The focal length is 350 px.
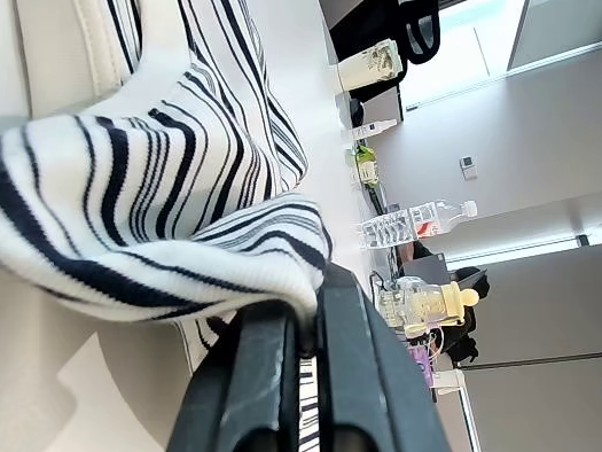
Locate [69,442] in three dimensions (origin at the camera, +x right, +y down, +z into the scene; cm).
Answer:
(-7.0, 6.5, 10.2)

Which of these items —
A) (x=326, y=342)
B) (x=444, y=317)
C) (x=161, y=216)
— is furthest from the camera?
(x=444, y=317)

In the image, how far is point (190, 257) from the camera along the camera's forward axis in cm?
6.6

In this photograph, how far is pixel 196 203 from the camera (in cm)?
10.0

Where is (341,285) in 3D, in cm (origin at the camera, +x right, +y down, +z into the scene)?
(0.9, 1.3, 7.3)

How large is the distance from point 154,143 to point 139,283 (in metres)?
0.039

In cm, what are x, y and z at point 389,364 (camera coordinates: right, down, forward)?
(1.6, 2.5, 6.0)

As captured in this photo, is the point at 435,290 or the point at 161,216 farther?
the point at 435,290

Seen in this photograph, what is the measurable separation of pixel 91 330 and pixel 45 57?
0.277ft

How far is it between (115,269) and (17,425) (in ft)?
0.235

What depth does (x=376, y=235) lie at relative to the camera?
2.471 feet

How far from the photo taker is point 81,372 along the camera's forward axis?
0.361ft

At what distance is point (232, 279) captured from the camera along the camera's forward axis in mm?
65

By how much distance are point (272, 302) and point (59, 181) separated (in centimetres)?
4.8

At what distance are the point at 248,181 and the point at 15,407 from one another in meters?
0.092

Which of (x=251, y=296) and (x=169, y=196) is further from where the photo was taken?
(x=169, y=196)

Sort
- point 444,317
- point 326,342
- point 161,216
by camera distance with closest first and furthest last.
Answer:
1. point 326,342
2. point 161,216
3. point 444,317

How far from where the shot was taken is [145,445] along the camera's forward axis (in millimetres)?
123

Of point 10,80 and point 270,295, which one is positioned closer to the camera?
point 270,295

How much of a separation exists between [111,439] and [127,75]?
0.118 meters

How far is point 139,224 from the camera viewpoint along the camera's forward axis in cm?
8.5

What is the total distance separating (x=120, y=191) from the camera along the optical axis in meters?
0.079

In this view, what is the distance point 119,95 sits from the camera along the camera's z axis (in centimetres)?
9.8
